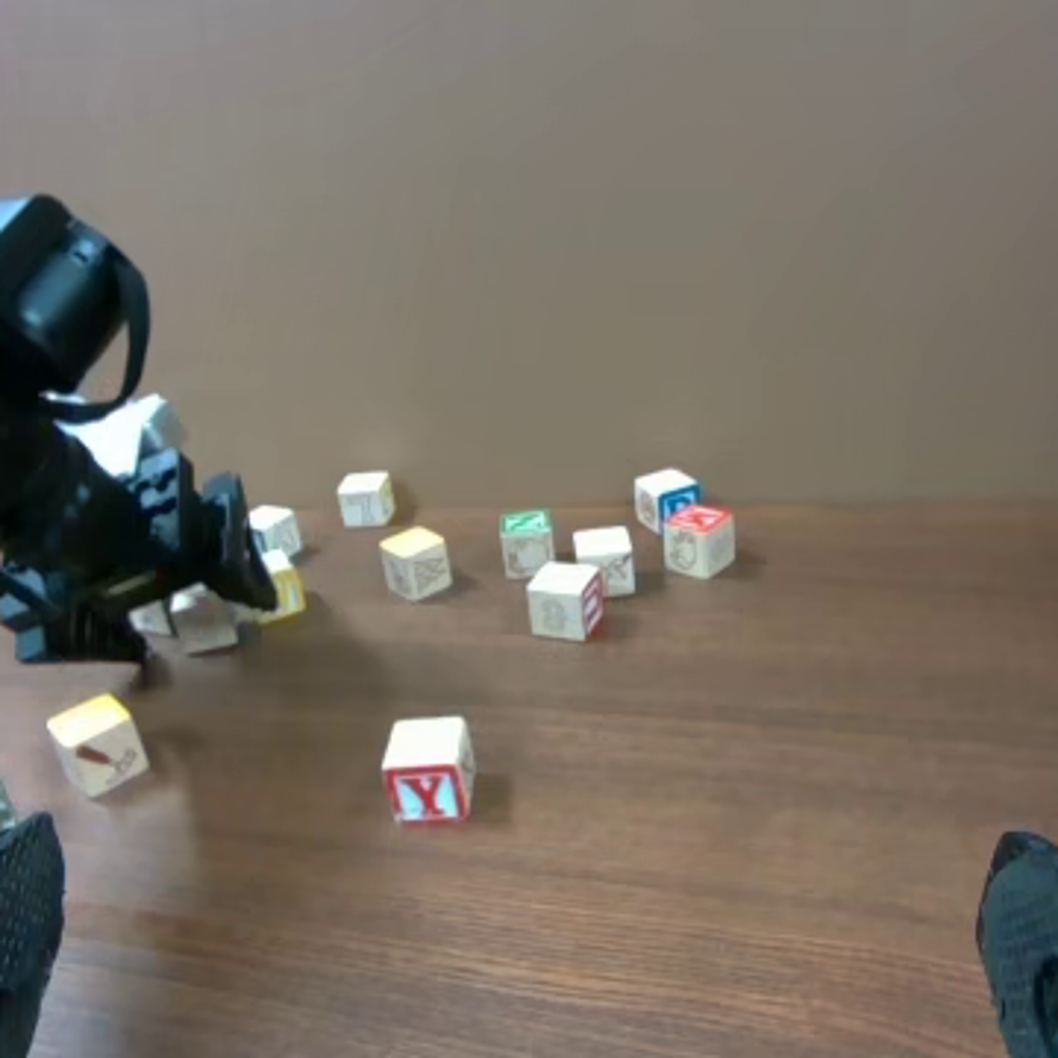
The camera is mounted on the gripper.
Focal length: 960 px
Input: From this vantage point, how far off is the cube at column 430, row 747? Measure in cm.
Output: 38.2
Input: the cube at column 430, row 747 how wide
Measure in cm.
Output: 3.6
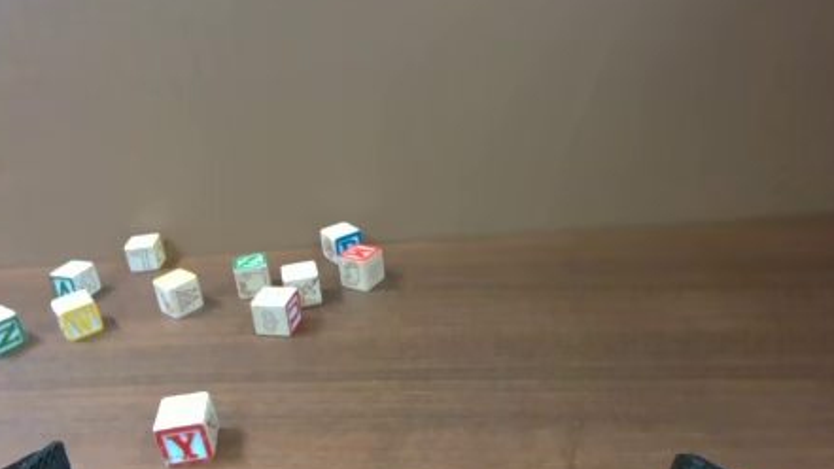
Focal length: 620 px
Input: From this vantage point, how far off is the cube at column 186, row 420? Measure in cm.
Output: 36.7
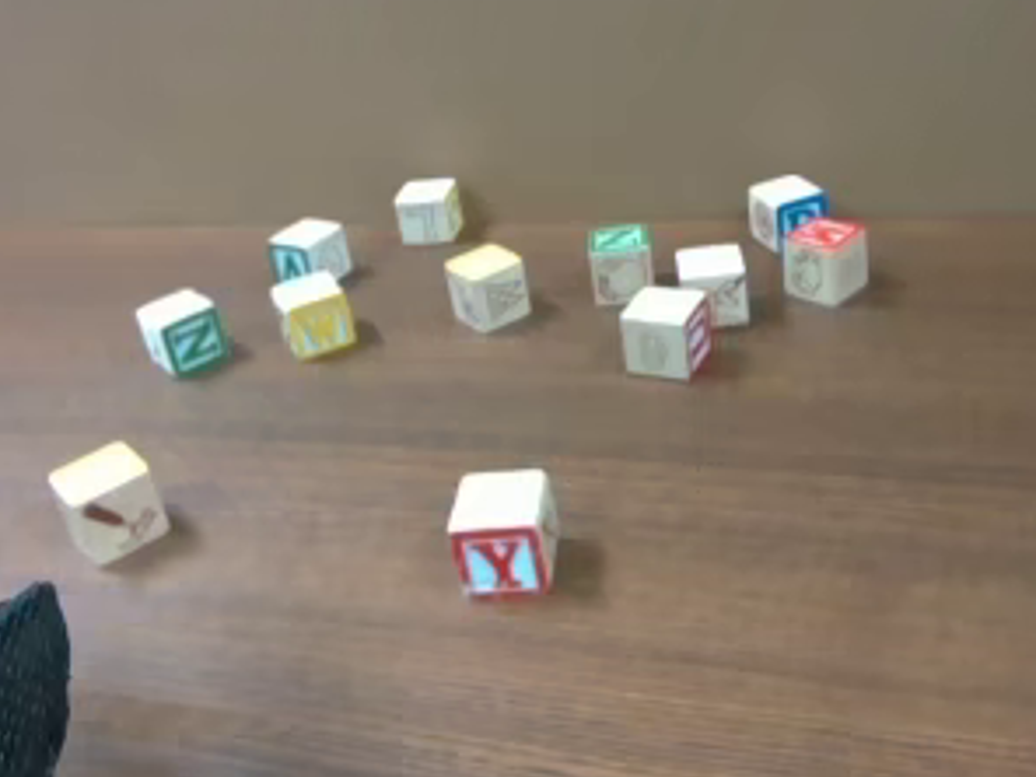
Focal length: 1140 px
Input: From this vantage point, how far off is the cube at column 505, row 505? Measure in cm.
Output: 38.3
